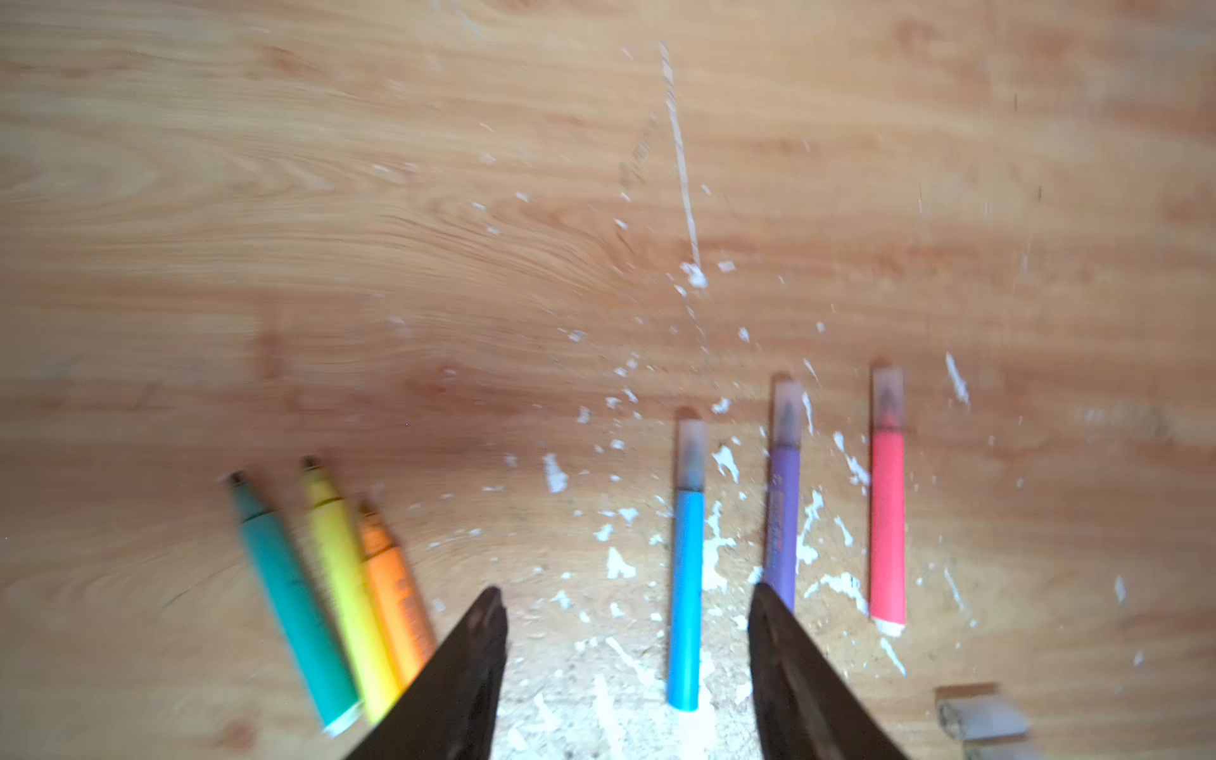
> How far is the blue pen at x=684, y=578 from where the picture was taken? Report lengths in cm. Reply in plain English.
The camera sees the blue pen at x=684, y=578 at a depth of 21.4 cm.
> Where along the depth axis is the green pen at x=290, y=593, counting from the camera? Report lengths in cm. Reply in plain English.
The distance between the lens and the green pen at x=290, y=593 is 19.6 cm.
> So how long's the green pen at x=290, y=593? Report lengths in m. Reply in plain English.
The length of the green pen at x=290, y=593 is about 0.123 m.
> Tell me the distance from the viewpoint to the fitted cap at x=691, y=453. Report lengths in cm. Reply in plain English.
The fitted cap at x=691, y=453 is at a depth of 22.9 cm.
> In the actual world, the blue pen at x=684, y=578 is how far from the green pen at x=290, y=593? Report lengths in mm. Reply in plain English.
The distance of the blue pen at x=684, y=578 from the green pen at x=290, y=593 is about 186 mm.
